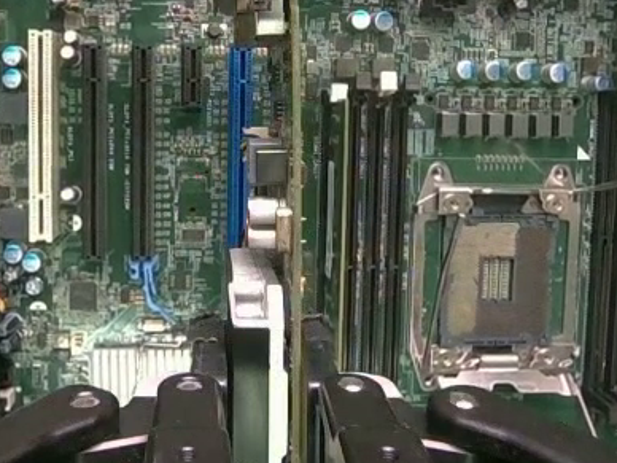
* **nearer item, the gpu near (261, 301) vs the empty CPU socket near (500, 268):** the gpu
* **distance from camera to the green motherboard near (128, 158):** 0.268 m
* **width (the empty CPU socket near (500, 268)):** 0.074 m
